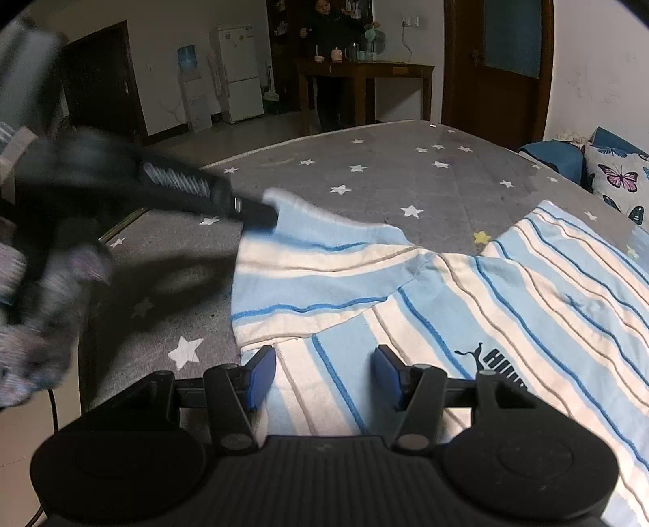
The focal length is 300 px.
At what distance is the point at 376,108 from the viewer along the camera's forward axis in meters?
2.556

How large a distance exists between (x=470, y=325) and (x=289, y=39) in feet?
14.231

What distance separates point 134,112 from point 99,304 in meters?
4.372

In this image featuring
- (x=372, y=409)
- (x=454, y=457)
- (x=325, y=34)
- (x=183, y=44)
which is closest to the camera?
(x=454, y=457)

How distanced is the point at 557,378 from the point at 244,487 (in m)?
0.190

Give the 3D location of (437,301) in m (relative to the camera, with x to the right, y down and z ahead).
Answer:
(0.073, 0.014, 0.185)

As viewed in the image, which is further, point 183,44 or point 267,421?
point 183,44

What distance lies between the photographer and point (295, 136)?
2747 millimetres

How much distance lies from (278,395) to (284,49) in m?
4.450

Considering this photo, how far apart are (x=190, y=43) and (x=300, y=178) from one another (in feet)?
14.326

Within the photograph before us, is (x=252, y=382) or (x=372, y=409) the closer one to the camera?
(x=252, y=382)

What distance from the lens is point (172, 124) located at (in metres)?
3.459

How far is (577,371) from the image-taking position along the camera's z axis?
0.141m

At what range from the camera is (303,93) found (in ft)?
7.108

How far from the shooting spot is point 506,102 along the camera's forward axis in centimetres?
157.1

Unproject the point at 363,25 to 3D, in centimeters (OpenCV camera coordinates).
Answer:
(36.4, -237.1, 204.4)

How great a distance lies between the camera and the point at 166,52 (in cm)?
278.2

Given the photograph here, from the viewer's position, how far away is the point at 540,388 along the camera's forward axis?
13.8cm

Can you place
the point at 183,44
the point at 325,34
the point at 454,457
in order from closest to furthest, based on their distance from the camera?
the point at 454,457 < the point at 325,34 < the point at 183,44

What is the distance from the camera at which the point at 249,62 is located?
3.154 meters

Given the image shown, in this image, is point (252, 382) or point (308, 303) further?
point (308, 303)

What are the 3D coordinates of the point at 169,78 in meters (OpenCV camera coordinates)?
(-2.110, -2.754, 3.045)

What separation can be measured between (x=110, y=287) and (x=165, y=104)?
435.4 cm
